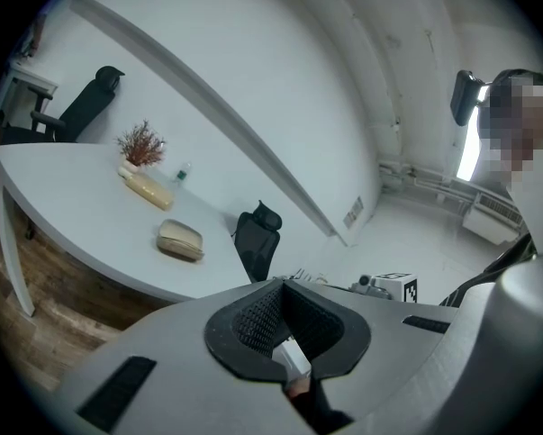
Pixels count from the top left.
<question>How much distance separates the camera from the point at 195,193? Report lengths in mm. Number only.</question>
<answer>1067</answer>
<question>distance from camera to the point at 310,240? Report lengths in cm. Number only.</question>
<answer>203.5</answer>
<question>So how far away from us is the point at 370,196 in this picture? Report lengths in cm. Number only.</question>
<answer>225.0</answer>
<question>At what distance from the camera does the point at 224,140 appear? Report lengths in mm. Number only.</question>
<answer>1010</answer>
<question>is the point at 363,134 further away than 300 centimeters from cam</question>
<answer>no</answer>
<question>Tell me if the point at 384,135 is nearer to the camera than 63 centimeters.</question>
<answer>no</answer>
